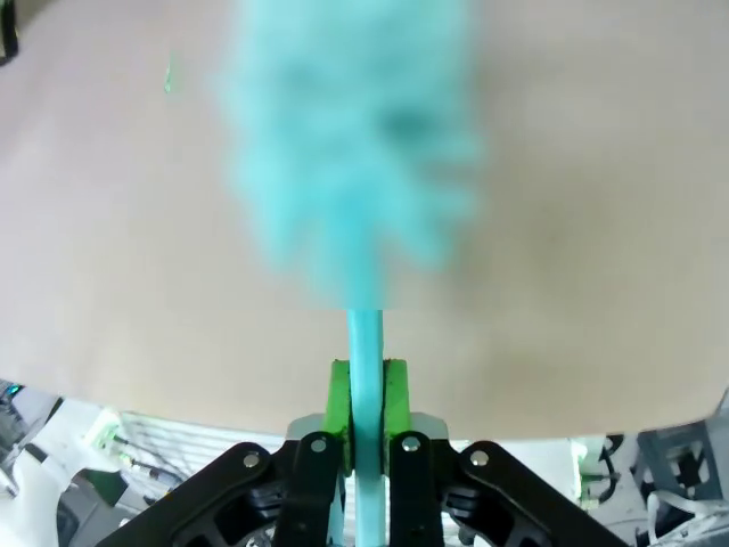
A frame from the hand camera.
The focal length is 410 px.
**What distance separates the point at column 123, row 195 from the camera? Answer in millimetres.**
It's 285 mm away.

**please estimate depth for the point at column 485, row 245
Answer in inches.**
Depth: 9.8 in.

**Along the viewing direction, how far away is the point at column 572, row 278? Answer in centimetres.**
24.5 cm from the camera.

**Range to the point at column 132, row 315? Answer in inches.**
Somewhere near 13.6 in.

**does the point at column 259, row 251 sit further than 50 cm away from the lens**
No.

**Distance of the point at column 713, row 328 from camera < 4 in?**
No.

